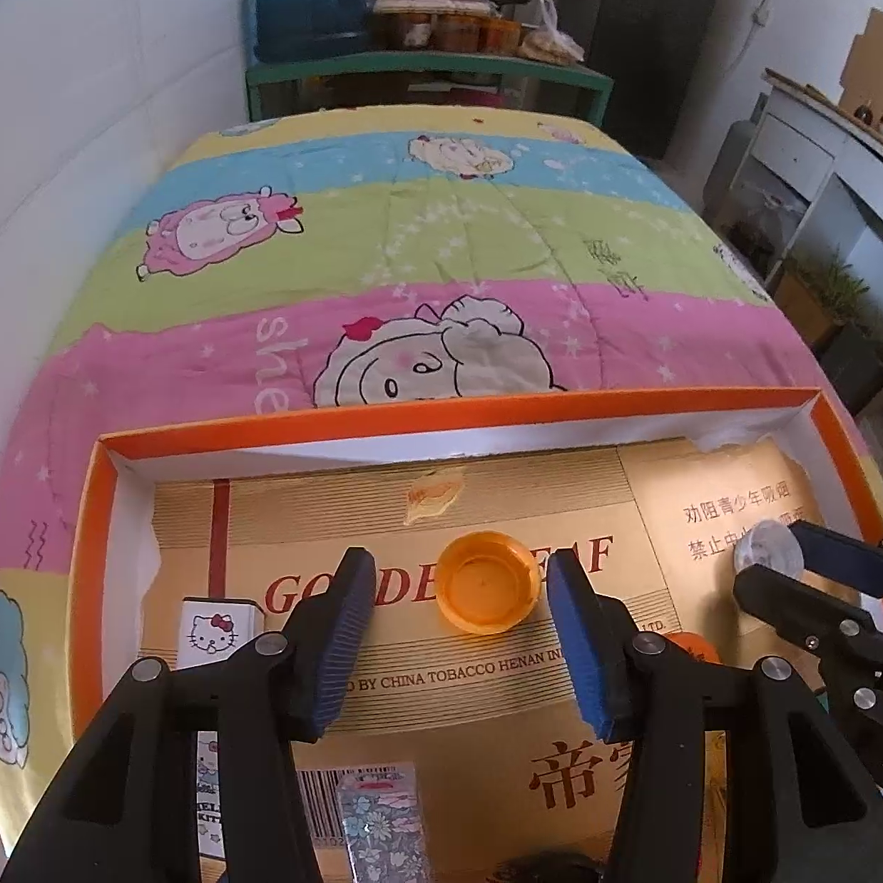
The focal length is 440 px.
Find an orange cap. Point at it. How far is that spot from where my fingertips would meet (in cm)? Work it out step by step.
Where the fingertips would meet: pixel (463, 559), depth ~ 13.1 cm
Orange cap: pixel (486, 575), depth ~ 12.8 cm
Ahead = object depth - fingertip depth = 12.8 - 13.1 = -0.3 cm
Right of the fingertips ~ 0.7 cm
Down from the fingertips ~ 0.4 cm
Total distance = sqrt(ahead**2 + right**2 + down**2) = sqrt((-0.3)**2 + 0.7**2 + 0.4**2) = 0.9 cm
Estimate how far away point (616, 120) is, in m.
1.563
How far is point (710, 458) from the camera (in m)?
0.169
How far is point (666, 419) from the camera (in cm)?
15.6
